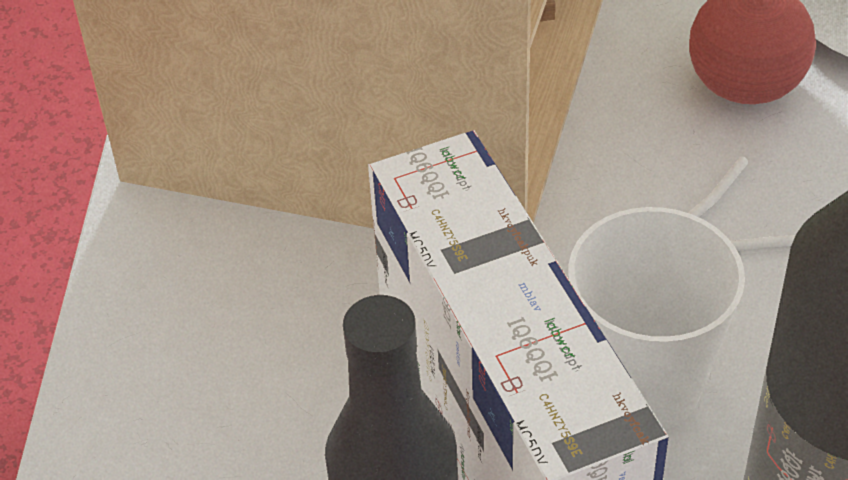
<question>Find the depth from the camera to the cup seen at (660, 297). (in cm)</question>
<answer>92.0 cm</answer>
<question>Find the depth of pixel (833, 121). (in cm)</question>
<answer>106.0 cm</answer>
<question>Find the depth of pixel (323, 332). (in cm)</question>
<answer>96.2 cm</answer>
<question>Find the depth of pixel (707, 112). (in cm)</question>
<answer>107.0 cm</answer>
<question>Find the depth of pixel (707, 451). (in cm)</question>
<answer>89.7 cm</answer>
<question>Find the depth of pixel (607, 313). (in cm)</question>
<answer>92.1 cm</answer>
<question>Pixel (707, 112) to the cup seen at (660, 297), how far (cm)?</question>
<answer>19.7 cm</answer>
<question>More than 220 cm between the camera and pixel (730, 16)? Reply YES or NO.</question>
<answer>NO</answer>
